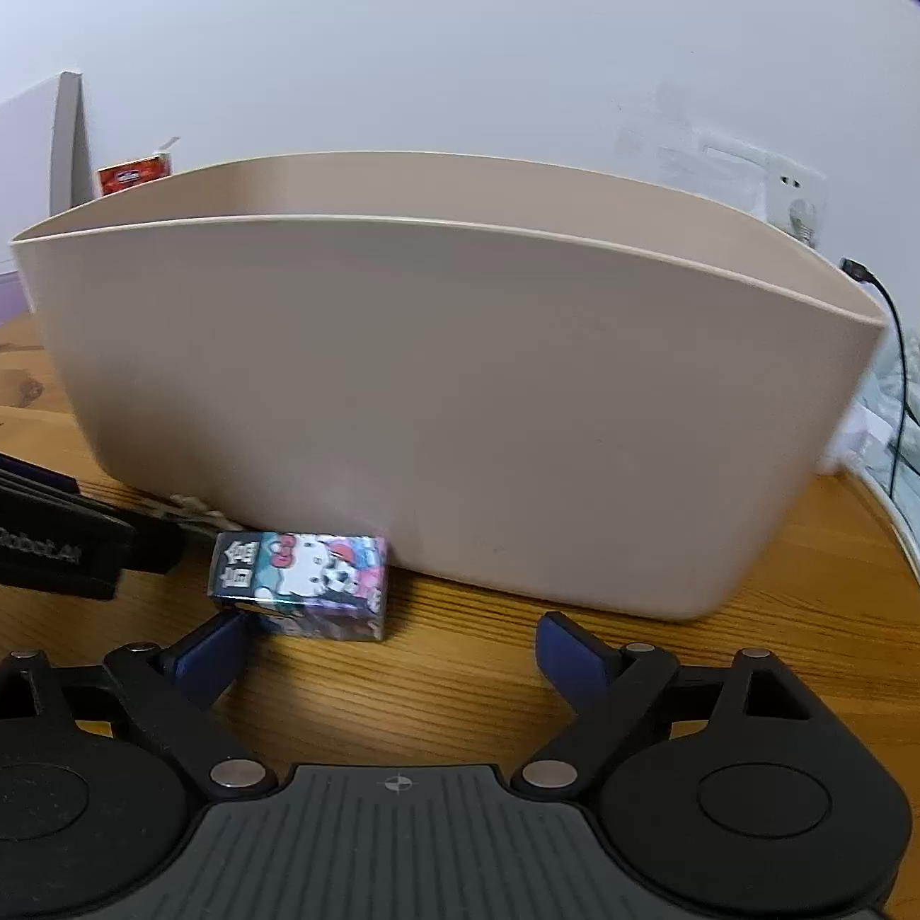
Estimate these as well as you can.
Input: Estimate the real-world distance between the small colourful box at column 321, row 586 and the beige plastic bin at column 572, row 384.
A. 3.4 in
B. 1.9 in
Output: A
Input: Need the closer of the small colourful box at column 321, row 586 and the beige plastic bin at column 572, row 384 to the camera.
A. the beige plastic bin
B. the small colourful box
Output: A
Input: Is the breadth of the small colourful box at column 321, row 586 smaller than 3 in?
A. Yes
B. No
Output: A
